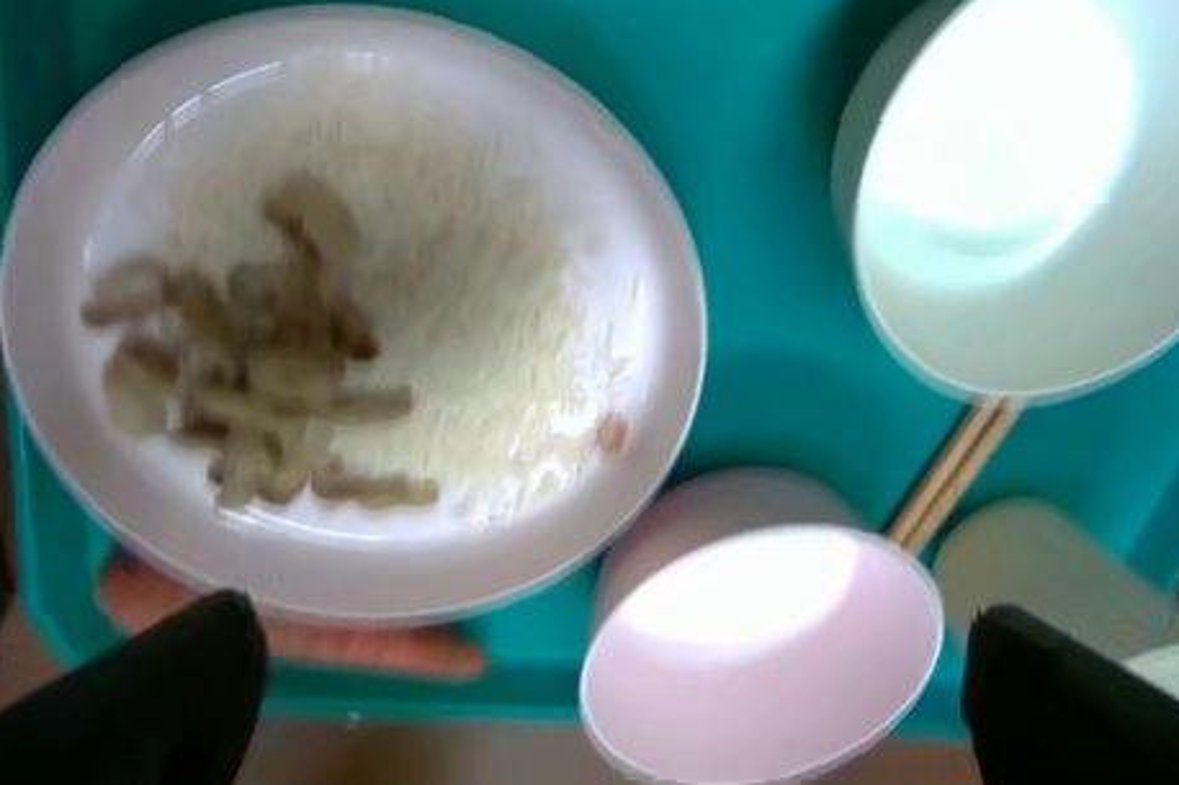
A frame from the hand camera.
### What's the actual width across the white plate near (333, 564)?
18.4 cm

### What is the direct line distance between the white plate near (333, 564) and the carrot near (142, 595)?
5.6 cm

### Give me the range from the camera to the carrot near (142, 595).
25.4 cm

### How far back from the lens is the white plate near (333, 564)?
27.4 cm

